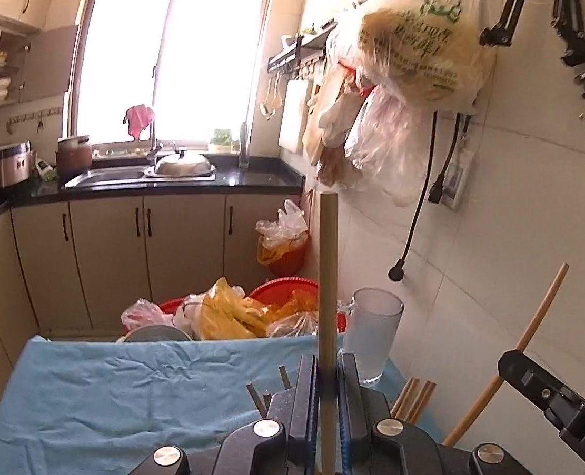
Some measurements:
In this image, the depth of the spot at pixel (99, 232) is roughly 127 centimetres.
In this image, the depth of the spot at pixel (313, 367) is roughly 11 centimetres.
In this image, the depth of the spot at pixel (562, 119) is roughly 32 centimetres.
